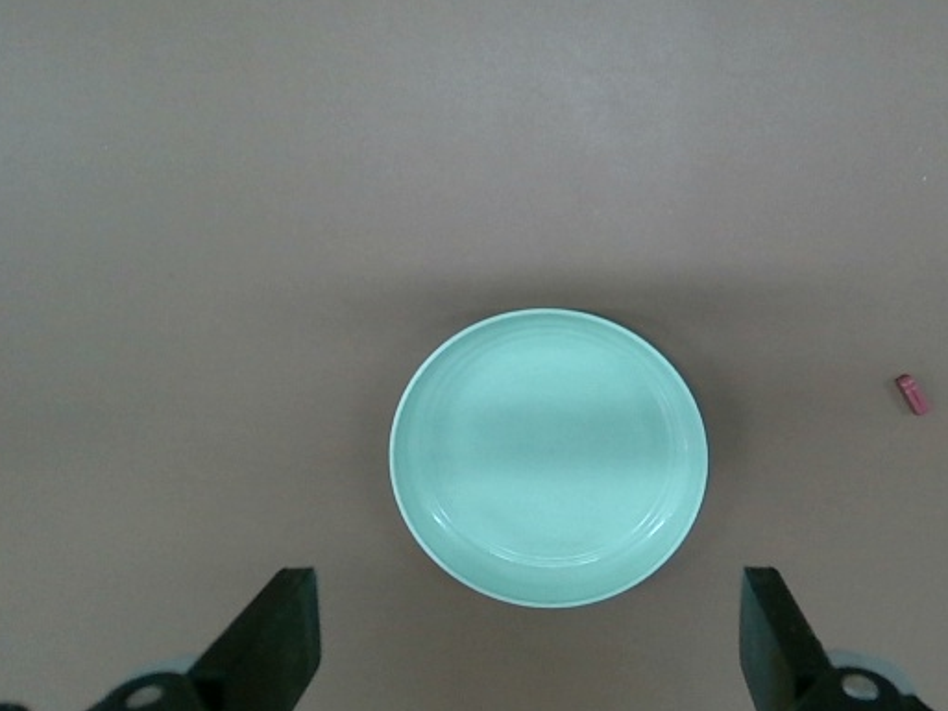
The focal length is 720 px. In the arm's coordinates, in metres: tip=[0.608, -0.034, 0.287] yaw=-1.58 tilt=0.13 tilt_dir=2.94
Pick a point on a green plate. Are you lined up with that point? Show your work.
Green plate: pixel (547, 438)
Going straight down, the gripper lands at: (570, 319)
Error right in the image: about -0.017 m
Error up in the image: about -0.082 m
Image right, in the arm's axes = (cos(yaw), sin(yaw)) = (cos(-1.58), sin(-1.58)) = (-0.009, -1.000)
Image up, in the arm's axes = (-sin(yaw), cos(yaw)) = (1.000, -0.009)
Move = error right * image right + error up * image up = -0.017 * (-0.009, -1.000) + (-0.082) * (1.000, -0.009) = (-0.082, 0.018) m
Goal = tip + move = (0.608, -0.034) + (-0.082, 0.018) = (0.526, -0.016) m
Distance to move = sqrt((-0.082)^2 + 0.018^2) = 0.084 m
Lined up (within 0.02 m)? 0.084 >= 0.02, so no
